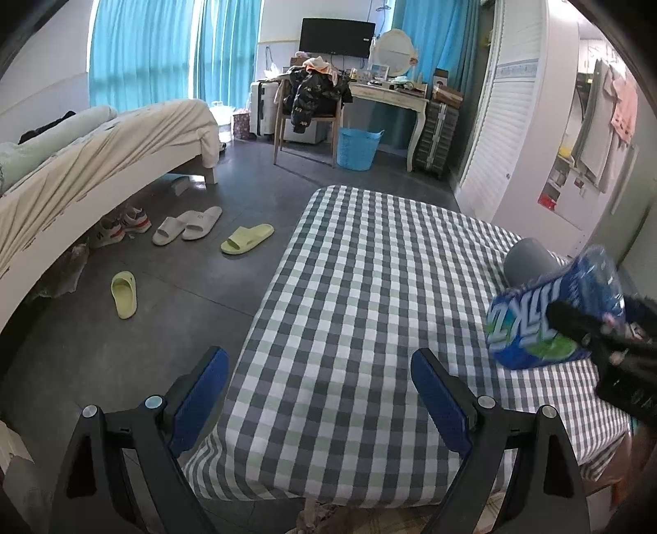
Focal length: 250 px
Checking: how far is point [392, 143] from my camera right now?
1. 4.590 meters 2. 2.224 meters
2
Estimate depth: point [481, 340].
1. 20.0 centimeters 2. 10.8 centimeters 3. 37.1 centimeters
1
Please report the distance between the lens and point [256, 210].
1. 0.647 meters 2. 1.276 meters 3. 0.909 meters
2
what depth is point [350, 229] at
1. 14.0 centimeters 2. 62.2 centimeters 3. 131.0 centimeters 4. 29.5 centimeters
4
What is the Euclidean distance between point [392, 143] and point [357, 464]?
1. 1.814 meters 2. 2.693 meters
2
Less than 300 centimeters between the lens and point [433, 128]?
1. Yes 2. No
1
